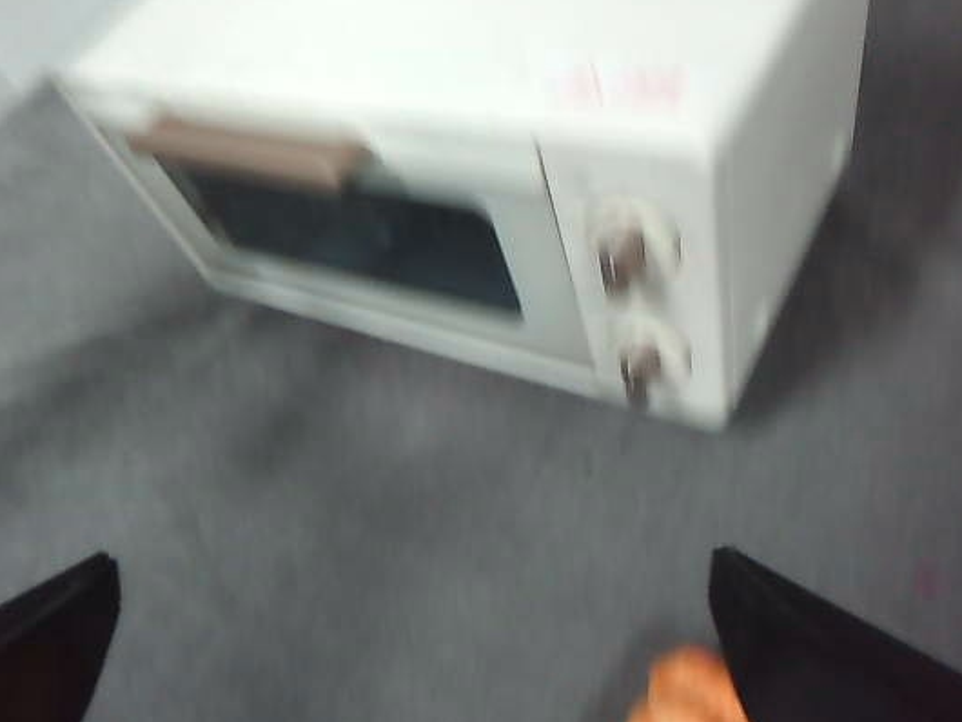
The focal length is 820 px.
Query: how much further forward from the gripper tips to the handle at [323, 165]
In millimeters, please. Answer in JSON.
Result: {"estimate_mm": 242}
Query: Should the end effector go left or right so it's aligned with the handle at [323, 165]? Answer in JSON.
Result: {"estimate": "left"}
